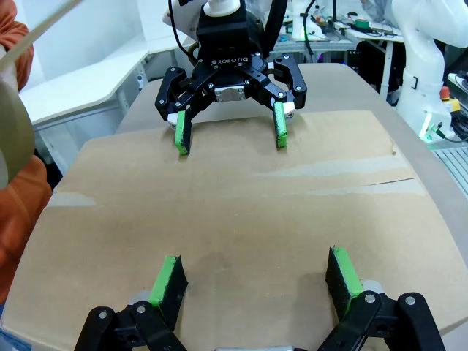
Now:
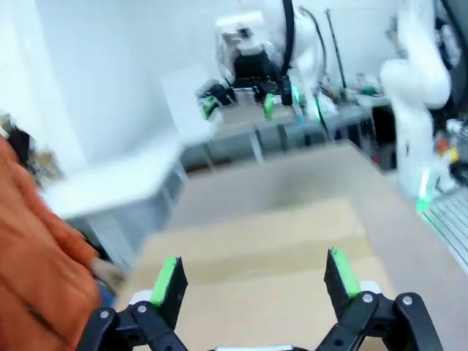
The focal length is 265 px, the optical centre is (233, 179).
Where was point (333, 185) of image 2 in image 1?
[331, 102]
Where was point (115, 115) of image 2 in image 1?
[79, 23]
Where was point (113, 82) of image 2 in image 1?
out of view
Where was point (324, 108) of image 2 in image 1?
[310, 31]
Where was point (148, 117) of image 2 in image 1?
[115, 27]
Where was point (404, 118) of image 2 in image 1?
[416, 48]
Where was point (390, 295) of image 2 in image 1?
[448, 257]
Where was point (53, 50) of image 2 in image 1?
out of view
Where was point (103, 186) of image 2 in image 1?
[56, 95]
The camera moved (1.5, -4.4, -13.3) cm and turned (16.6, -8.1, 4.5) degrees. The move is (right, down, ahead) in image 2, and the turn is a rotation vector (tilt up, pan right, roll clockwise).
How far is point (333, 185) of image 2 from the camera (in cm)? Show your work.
Match in image 1: (331, 102)
Lens distortion: too large to triangulate
Depth ≈ 62.6 cm
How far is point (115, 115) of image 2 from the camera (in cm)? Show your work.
Match in image 1: (79, 23)
Lens distortion: too large to triangulate
Depth ≈ 204.1 cm
